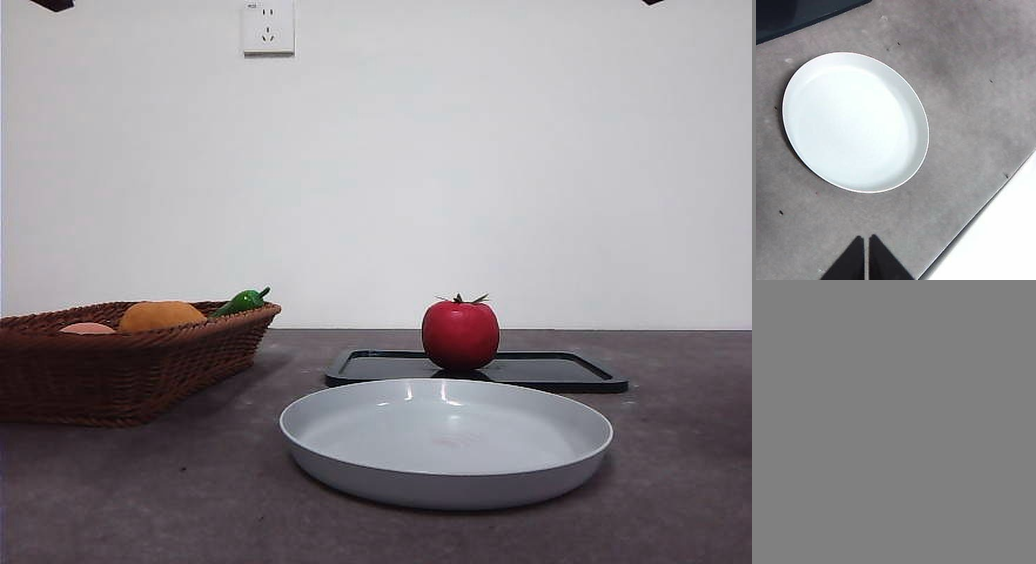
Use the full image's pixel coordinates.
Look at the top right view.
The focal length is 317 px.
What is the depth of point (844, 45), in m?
0.436
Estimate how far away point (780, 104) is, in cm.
37.4
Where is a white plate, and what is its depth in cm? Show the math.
Position in the image: (855, 121)
Endpoints: (800, 67), (911, 178)
Size in pixels = √((911 − 800)² + (178 − 67)²) = 157 px
Real size ≈ 18.9 cm
Distance from the camera = focal length × real size ÷ size in pixels = 317 × 18.9 ÷ 157 = 38.2 cm
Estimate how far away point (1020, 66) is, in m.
0.563
